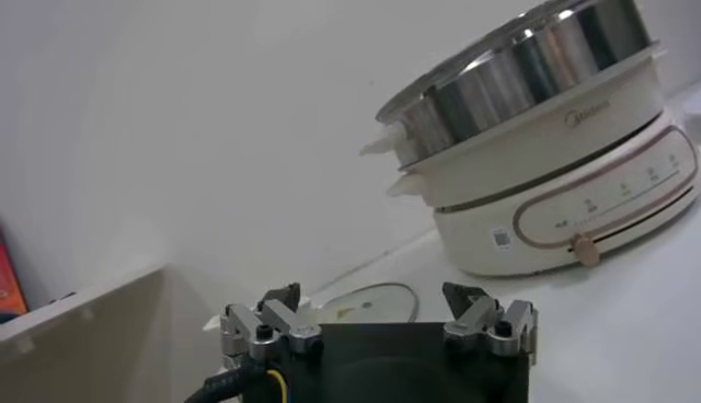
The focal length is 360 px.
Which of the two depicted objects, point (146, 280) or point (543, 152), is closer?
point (543, 152)

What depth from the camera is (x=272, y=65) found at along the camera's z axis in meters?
0.701

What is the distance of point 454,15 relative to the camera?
71.0 centimetres

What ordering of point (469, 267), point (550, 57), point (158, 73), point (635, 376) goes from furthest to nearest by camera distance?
point (158, 73), point (469, 267), point (550, 57), point (635, 376)

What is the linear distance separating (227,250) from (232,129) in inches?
9.47

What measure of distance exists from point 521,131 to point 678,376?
0.189 m

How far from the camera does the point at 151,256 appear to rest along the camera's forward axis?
726mm

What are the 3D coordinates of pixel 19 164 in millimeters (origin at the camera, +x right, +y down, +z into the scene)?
(-648, -83, 699)

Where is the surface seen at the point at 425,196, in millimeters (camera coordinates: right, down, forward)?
(82, -12, 399)

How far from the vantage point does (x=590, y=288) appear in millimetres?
291

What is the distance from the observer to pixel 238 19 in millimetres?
690

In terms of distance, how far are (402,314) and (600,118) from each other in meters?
0.273

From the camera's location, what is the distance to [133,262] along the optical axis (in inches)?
28.55

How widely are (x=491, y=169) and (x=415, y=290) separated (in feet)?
0.702

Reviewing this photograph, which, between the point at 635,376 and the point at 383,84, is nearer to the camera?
the point at 635,376

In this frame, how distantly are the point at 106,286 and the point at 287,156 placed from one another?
376 millimetres

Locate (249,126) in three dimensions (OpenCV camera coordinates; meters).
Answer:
(-0.200, -0.159, 0.710)

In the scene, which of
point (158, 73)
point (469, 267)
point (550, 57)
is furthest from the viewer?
point (158, 73)

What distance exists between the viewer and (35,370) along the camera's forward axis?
72.5 centimetres

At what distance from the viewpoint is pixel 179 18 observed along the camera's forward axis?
0.685 m

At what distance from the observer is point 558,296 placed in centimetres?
30.3

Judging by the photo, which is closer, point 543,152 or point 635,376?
point 635,376

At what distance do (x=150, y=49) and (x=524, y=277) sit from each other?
0.747 m
